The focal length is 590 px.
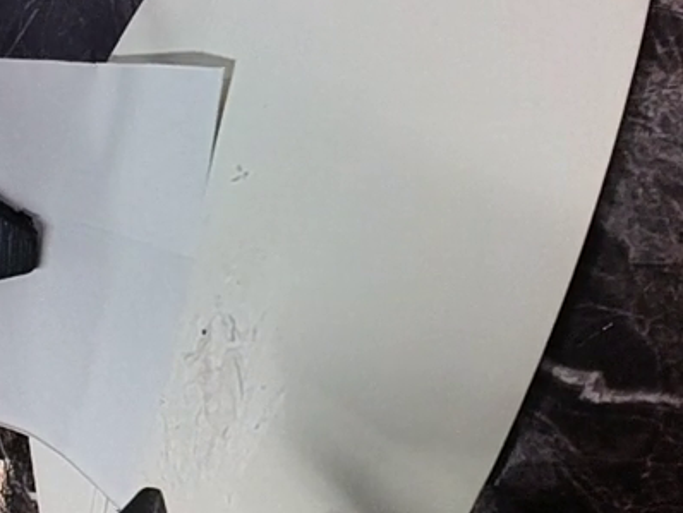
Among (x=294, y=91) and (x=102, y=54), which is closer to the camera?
(x=294, y=91)

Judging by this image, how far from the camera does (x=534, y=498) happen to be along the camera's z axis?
0.310ft

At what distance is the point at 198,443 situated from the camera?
13.9cm

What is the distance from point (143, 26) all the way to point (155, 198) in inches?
2.24

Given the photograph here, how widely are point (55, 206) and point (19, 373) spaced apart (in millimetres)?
62

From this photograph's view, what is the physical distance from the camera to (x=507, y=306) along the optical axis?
98 millimetres

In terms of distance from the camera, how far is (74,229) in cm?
16.3

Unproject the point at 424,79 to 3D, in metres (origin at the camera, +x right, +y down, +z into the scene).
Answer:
(0.016, -0.034, 0.109)

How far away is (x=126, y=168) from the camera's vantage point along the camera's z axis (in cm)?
15.4

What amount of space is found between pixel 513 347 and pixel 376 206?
3.8 centimetres

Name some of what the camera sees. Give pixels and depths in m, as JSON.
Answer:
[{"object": "envelope", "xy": [419, 201], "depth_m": 0.108}, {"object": "white letter", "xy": [86, 237], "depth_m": 0.162}]

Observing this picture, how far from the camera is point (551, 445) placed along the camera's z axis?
9.3 centimetres

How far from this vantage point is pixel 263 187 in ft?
0.43

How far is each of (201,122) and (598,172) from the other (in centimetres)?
9.5

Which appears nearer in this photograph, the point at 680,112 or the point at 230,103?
the point at 680,112

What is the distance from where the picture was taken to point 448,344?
0.10m

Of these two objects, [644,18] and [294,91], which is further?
[294,91]

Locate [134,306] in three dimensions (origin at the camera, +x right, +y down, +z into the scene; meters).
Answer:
(-0.057, 0.014, 0.154)
